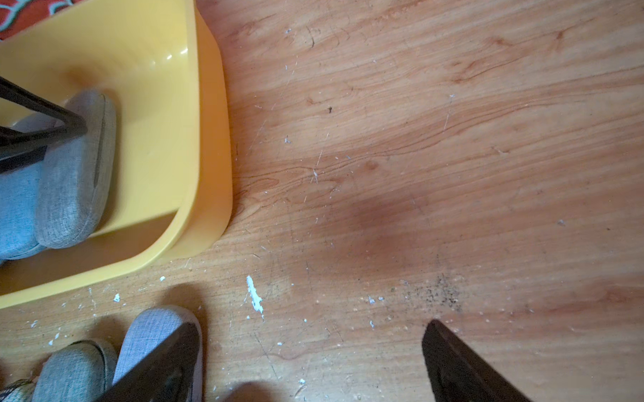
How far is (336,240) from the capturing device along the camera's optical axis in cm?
18.7

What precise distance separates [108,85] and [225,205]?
24.5 centimetres

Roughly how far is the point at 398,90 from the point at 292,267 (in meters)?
0.165

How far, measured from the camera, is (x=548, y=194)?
166 mm

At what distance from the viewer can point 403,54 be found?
214 mm

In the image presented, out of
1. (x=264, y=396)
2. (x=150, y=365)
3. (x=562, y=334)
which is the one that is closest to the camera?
(x=150, y=365)

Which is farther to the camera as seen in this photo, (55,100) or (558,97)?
(55,100)

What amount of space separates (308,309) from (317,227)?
0.058 m

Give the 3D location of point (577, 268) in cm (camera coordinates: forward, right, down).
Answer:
(15.3, 15.7, 3.9)

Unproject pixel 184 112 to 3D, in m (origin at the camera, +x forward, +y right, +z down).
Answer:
(0.249, -0.148, -0.089)

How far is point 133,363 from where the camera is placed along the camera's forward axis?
16.3cm

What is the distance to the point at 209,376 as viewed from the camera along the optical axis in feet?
0.598

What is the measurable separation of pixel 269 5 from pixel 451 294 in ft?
1.042

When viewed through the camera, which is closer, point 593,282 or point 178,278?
point 593,282

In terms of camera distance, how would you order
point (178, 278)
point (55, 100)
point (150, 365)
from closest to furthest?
1. point (150, 365)
2. point (178, 278)
3. point (55, 100)

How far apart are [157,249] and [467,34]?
28.0cm

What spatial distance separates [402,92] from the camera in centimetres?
20.6

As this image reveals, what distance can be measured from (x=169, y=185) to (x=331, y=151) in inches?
6.47

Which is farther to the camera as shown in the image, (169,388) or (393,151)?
(393,151)

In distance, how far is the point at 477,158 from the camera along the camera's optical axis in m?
0.181

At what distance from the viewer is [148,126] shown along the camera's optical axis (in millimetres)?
255

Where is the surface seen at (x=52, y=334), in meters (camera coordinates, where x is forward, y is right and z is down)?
(0.222, -0.263, 0.122)

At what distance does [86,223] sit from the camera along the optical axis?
20.7 cm
